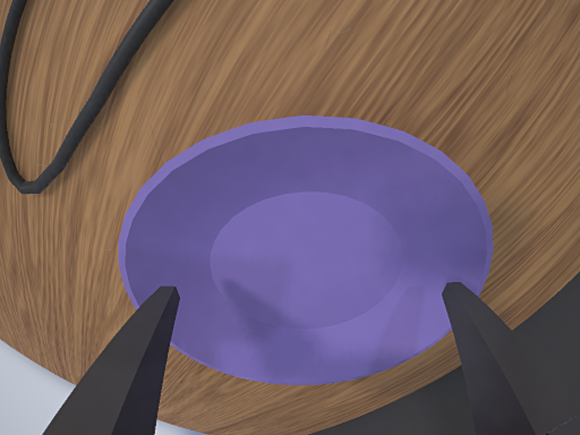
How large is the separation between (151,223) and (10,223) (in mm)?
123

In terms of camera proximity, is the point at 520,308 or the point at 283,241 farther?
the point at 520,308

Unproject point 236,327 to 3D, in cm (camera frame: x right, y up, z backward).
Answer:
(-2.8, -5.9, -15.0)

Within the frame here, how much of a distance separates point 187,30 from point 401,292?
14.2 cm

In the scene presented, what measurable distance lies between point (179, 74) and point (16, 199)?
12.3 centimetres

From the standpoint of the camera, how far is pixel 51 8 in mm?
65

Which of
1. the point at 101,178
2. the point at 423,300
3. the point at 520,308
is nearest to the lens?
the point at 101,178

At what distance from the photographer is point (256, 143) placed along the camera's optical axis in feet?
0.255

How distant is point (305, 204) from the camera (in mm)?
110

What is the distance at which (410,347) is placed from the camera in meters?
0.142

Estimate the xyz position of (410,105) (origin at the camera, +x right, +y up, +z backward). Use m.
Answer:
(0.041, 0.037, -0.091)

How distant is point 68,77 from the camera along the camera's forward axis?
8.2 centimetres

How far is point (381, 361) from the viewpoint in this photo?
15.0 centimetres

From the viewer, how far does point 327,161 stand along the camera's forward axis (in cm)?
8.9

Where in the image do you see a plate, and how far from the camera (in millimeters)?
(307,247), 122 millimeters

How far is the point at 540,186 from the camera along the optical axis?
0.354ft

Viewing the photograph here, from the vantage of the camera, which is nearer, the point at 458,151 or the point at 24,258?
the point at 458,151

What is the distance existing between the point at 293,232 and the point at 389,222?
0.038m
